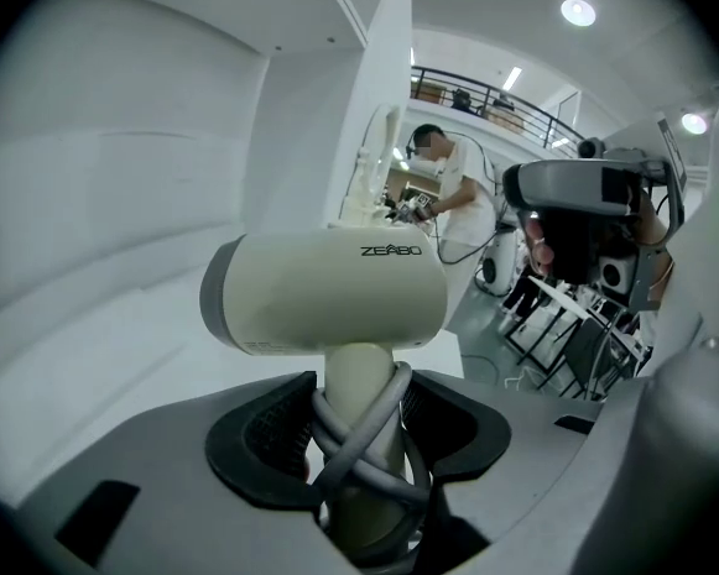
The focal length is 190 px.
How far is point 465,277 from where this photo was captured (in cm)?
98.1

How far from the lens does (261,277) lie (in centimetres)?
7.5

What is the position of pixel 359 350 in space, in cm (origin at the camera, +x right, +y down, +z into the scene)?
(0.0, 2.8, 8.0)

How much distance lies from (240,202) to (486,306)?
10.491 feet

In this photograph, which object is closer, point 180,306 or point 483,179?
point 180,306

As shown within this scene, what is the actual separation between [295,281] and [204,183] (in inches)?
17.06

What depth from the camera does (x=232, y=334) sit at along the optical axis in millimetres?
77

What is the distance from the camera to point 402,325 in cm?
8.1

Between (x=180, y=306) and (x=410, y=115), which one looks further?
(x=410, y=115)

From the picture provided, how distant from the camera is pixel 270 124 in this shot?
309 millimetres

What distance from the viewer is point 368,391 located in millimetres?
73

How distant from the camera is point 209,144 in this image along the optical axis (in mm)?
259

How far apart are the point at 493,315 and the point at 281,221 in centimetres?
292.7

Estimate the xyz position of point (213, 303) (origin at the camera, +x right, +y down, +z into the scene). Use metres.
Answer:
(-0.068, 0.008, 0.074)

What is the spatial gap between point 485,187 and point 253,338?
1.14 m

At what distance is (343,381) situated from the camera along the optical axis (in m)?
0.07

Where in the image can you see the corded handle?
[364,440]

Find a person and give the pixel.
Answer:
(443, 188)
